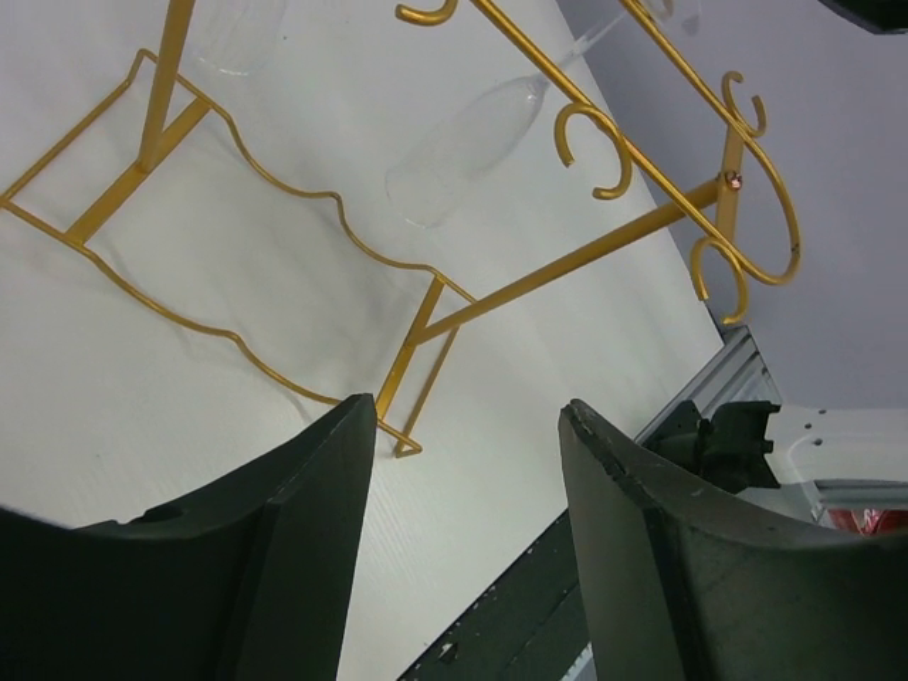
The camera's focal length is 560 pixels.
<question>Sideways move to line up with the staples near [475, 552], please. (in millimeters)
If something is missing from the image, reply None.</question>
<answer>None</answer>
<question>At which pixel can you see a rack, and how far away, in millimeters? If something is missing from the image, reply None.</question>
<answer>[426, 305], 483mm</answer>
